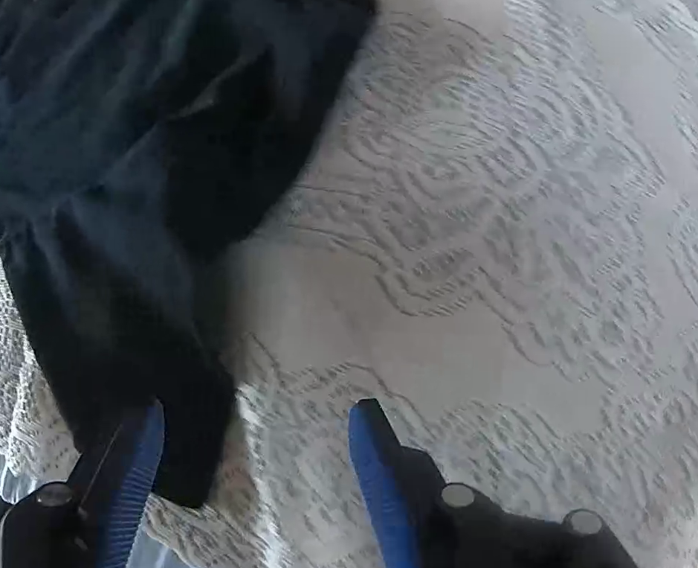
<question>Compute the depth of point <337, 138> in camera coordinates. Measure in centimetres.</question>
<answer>19.3 centimetres</answer>
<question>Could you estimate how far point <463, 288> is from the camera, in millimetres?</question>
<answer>175 millimetres</answer>
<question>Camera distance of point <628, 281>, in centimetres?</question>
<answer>16.5 centimetres</answer>
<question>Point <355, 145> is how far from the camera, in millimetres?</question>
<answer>191 millimetres</answer>
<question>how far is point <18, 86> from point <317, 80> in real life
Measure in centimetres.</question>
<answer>21.3 centimetres</answer>
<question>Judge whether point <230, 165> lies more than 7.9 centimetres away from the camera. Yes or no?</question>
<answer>yes</answer>
